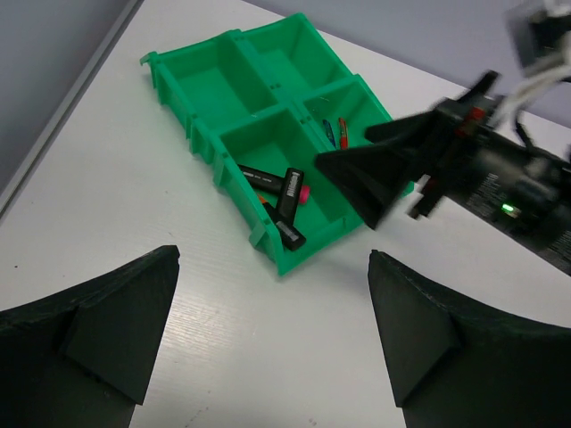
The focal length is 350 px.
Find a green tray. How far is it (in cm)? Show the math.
Pixel: (251, 94)
Opposite edges: (225, 32), (352, 229)
Apparent size = √((352 - 225)² + (229 - 32)²) = 234 px
Physical size ≈ 31.6 cm
Depth = focal length · physical size / apparent size = 350 · 31.6 / 234 = 47.3 cm
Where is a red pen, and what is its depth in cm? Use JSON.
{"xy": [343, 140], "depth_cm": 53.0}
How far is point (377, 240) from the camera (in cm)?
49.2
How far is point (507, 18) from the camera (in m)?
0.551
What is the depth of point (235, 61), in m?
0.485
